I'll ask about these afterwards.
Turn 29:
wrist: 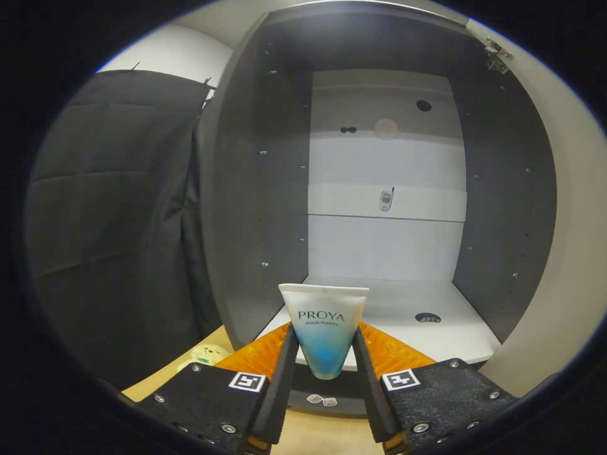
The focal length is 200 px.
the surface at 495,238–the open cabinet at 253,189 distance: 35.7 centimetres
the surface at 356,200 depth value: 38.2 centimetres
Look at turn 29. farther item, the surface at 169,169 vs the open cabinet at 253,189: the surface at 169,169
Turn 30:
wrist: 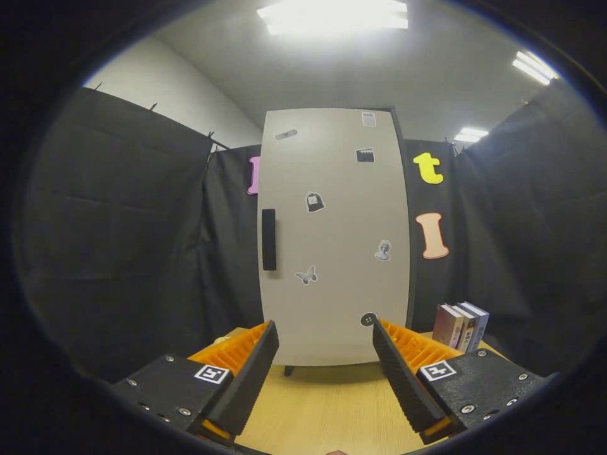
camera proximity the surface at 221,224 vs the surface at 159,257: the surface at 159,257
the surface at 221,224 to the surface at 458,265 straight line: 140.5 centimetres
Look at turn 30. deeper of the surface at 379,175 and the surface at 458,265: the surface at 458,265
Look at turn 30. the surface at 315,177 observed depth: 45.3 centimetres
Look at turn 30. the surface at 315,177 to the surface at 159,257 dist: 86.5 centimetres
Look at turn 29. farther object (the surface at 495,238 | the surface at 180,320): the surface at 180,320
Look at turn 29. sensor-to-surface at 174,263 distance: 74.0 centimetres
